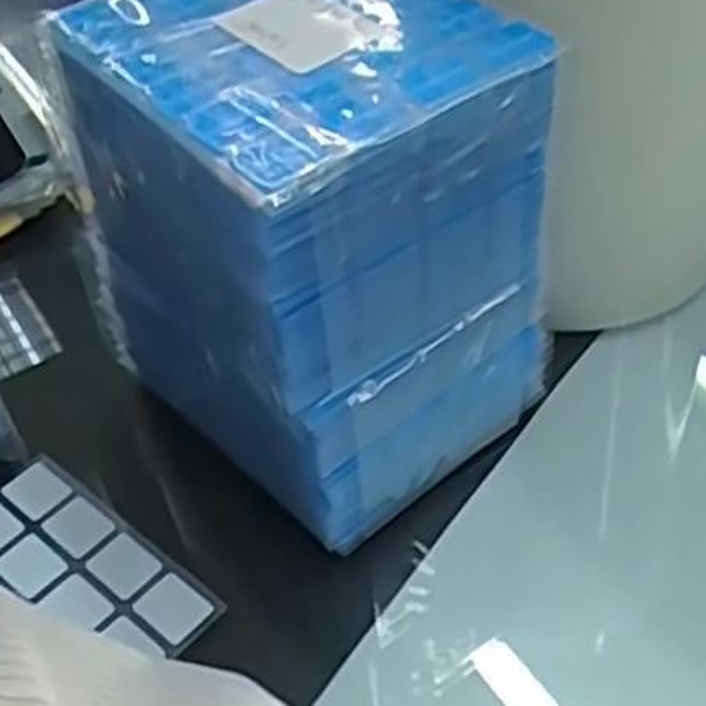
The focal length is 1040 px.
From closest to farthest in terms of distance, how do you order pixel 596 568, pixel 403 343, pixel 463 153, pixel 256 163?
1. pixel 256 163
2. pixel 463 153
3. pixel 403 343
4. pixel 596 568

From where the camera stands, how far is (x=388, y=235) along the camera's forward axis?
0.256m

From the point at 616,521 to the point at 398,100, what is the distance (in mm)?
305

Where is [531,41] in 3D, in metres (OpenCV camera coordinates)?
(0.044, -0.077, 0.259)

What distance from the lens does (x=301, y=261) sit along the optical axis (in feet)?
0.787

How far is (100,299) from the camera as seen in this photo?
35.5cm

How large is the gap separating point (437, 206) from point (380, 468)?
0.275ft

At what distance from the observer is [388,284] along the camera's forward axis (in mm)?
269

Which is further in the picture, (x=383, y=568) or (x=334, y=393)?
(x=383, y=568)

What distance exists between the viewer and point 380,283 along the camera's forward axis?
26.6cm

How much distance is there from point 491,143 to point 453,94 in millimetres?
19

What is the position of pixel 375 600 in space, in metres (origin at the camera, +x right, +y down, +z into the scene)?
(0.007, 0.073, 0.309)

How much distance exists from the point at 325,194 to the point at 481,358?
0.327 ft

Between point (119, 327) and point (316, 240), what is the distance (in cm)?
14.3

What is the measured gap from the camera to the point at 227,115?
9.64 inches

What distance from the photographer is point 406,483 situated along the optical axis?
0.318 metres

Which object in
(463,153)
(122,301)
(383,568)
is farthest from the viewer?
(122,301)

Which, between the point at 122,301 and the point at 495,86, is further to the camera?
the point at 122,301

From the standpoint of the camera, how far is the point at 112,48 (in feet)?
0.899

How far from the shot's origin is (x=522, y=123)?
263 mm

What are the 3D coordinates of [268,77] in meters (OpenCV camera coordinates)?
(-0.021, -0.067, 0.255)

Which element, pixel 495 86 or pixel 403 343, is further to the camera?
pixel 403 343

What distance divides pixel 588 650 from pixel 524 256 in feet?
0.965
